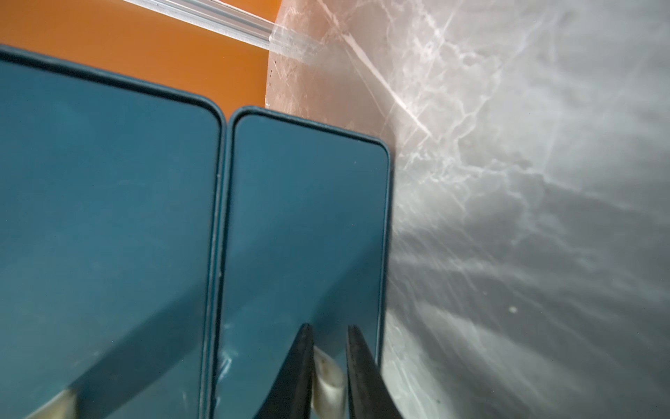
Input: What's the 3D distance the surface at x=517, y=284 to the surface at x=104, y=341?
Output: 12.1 cm.
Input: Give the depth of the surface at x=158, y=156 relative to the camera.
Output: 7.4 cm.
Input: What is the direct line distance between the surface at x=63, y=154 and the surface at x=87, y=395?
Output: 6.5 cm.
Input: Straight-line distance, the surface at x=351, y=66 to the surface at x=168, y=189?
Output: 14.5 cm.
